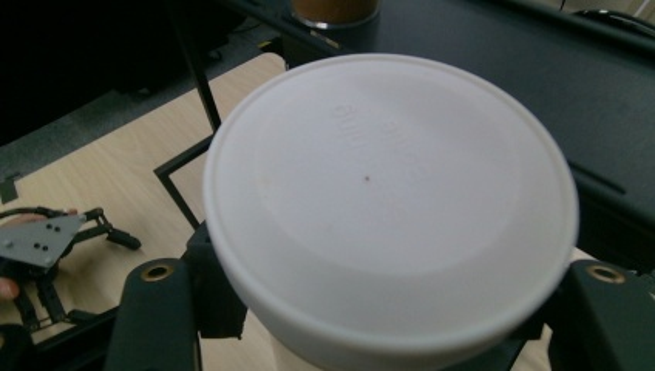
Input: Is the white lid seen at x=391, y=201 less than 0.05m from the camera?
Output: no
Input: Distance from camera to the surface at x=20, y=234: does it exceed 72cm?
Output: no
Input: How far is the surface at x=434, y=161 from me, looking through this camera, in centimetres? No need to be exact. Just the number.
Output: 7
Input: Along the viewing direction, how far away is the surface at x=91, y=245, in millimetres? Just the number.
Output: 462
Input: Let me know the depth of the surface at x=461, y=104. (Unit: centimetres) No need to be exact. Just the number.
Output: 8
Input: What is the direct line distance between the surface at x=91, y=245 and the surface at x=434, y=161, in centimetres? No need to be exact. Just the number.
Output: 53
